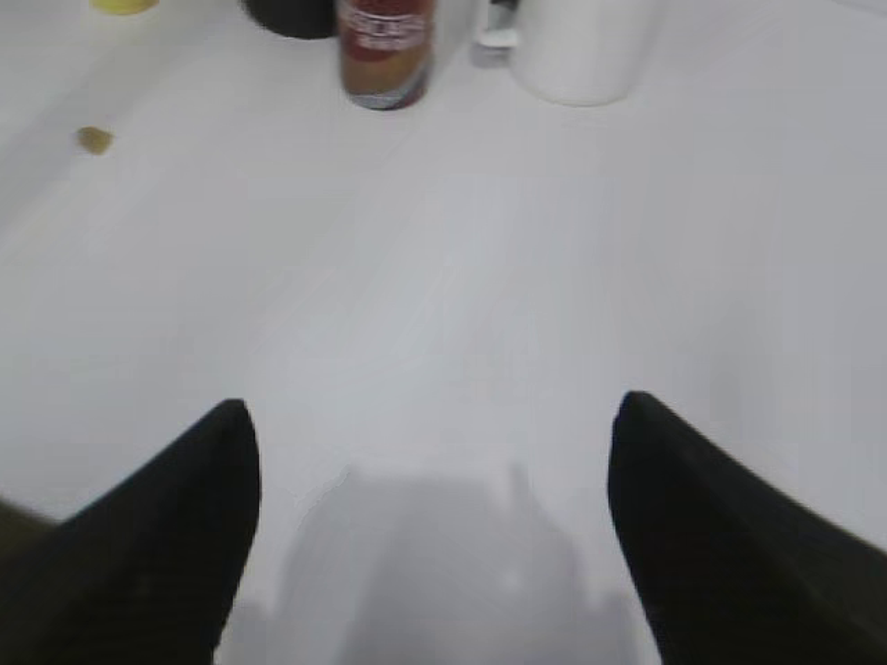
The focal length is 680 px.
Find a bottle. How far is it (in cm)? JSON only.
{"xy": [385, 35], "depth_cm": 36.3}
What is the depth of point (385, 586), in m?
0.257
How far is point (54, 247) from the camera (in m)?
0.337
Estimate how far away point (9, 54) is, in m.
0.418
